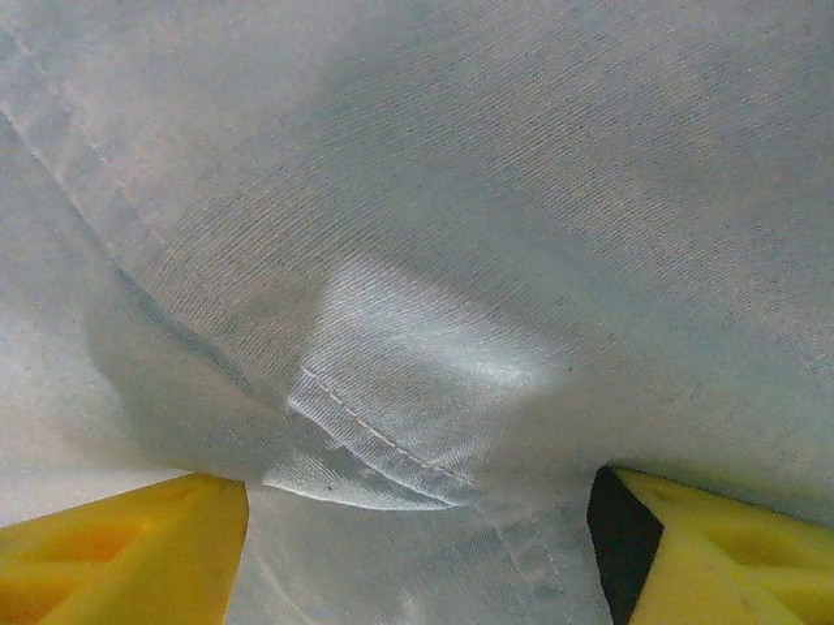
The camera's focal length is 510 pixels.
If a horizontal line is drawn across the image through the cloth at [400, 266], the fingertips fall below it.
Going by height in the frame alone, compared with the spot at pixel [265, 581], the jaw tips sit higher.
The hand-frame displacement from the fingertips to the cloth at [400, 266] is 4 mm to the left, 42 mm up and 8 mm forward.
